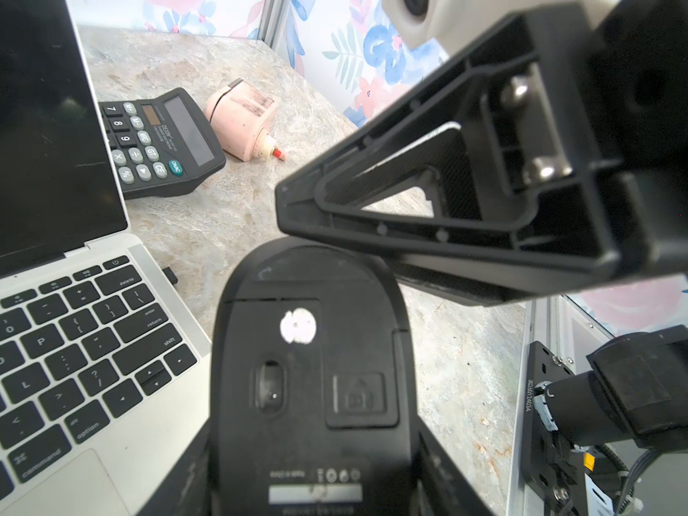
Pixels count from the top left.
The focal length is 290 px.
### Tell me how far into the scene the calculator at [164, 143] sits, measured from the camera.
27.8 cm.

### How far is the surface at [98, 341] away from the black mouse at [311, 349]?
18.8 cm.

### In this picture, how far from the camera is the black mouse at [311, 349]?
7.5 cm.

### Tell me the distance from the camera to the surface at [592, 416].
32.1 cm.

### Determine the distance from the surface at [27, 264] to the calculator at [164, 143].
15.4 cm.

### At what distance from the camera does the surface at [205, 109] appear?
31.5 cm.

### Estimate the camera's range to the surface at [573, 373].
43.6 cm.

